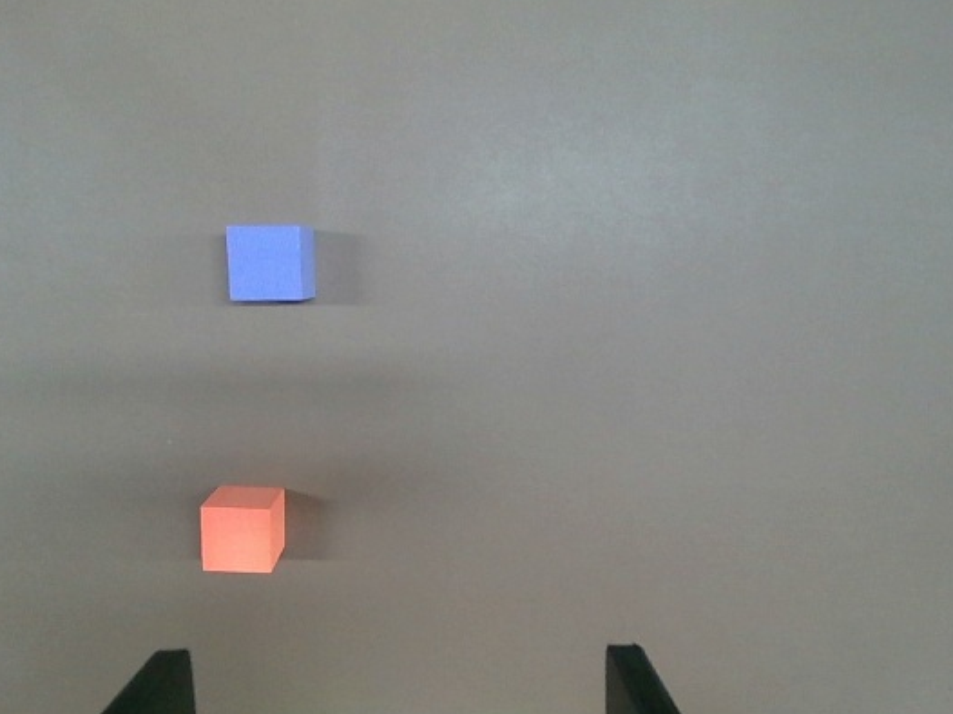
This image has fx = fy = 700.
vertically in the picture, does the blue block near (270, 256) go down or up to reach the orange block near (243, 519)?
down
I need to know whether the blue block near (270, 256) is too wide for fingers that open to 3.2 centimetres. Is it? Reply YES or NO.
YES
